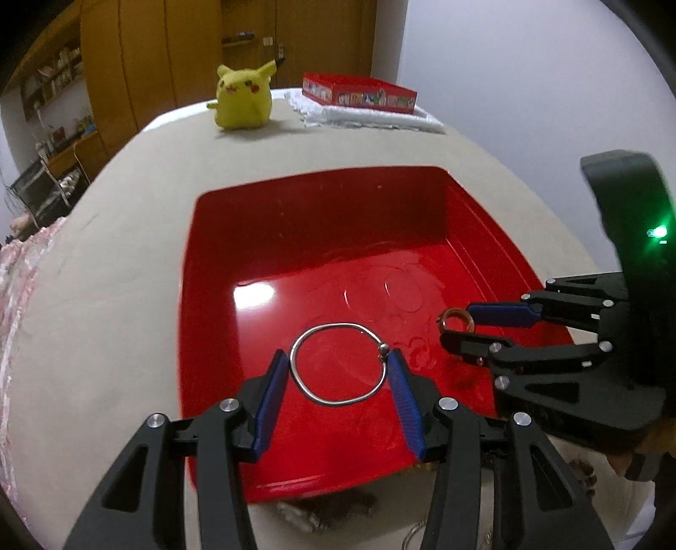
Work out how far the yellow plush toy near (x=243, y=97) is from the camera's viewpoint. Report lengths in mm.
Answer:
about 382 millimetres
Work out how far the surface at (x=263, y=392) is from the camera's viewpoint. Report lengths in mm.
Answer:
about 82 millimetres
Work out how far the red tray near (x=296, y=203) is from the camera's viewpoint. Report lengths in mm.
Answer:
about 233 millimetres
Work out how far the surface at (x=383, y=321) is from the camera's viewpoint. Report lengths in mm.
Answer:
about 210 millimetres
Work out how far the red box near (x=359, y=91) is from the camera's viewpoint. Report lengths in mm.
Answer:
about 468 millimetres
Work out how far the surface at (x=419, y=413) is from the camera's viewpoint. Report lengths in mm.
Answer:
about 70 millimetres
